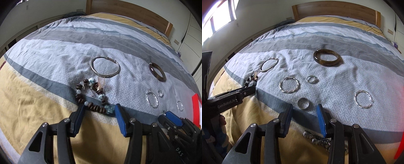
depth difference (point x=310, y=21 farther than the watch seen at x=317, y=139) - 0.796 m.
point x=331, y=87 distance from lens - 0.137 m.
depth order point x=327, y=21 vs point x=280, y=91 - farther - Point x=327, y=21.
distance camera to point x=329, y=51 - 0.210 m.
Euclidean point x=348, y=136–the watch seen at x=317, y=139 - 0.045 m.
